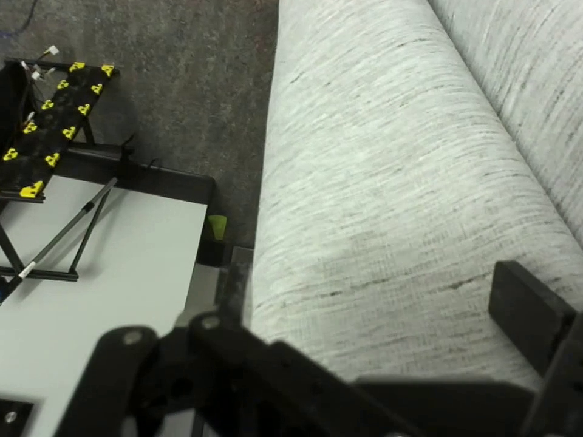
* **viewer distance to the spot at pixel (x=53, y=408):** 4.1 ft
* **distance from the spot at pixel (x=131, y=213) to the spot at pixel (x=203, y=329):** 5.5 ft
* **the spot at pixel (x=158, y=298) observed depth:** 4.9 ft
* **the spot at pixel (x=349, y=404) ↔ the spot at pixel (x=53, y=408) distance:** 4.7 ft
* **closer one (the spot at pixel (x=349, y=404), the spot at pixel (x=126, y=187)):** the spot at pixel (x=349, y=404)
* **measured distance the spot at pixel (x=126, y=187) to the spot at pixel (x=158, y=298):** 1.7 ft
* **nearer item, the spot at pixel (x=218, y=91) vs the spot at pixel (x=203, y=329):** the spot at pixel (x=203, y=329)
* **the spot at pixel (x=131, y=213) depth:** 5.5 ft
